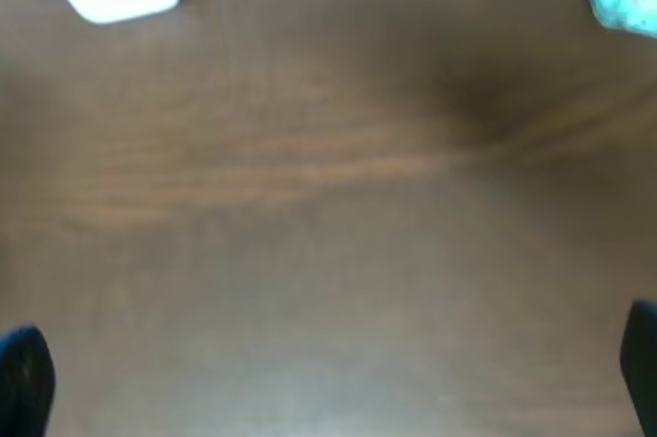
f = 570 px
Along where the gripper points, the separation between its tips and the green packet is 13.0 inches.
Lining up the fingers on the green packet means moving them 9.0 inches right and 0.3 inches up.
